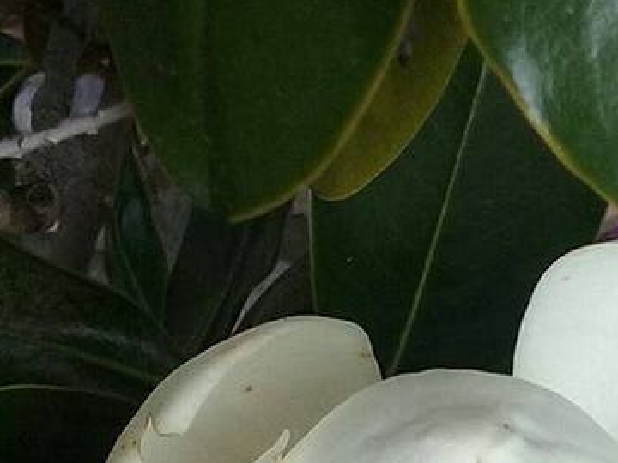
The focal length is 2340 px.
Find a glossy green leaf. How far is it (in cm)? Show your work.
Pixel: (450, 234)
Edge pixels: (375, 347), (526, 127)
Size in the image = sqrt((526 - 375)^2 + (347 - 127)^2) = 267 px
True size: about 7.5 cm
Distance = focal length * true size / size in the image = 2340 * 7.5 / 267 = 65.7 cm
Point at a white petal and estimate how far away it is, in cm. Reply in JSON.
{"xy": [436, 456], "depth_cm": 53.3}
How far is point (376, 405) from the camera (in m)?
0.562
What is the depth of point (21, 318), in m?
0.685
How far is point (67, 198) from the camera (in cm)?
82.0
